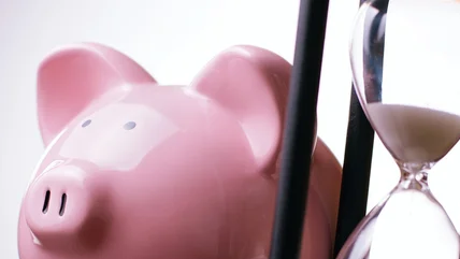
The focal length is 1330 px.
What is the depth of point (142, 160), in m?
0.464
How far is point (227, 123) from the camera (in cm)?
48.1
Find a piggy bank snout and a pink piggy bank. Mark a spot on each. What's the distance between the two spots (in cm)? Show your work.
Piggy bank snout: pixel (66, 209), depth: about 45.5 cm
Pink piggy bank: pixel (163, 218), depth: about 45.6 cm
Difference across the image: about 3.3 cm
Depth difference = 45.6 - 45.5 = 0.1 cm
Straight-line distance = sqrt(difference across the image^2 + depth difference^2) = sqrt(3.3^2 + 0.1^2) = 3.3 cm
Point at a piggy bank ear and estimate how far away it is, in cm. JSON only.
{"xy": [252, 96], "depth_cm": 48.2}
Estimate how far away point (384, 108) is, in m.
0.435
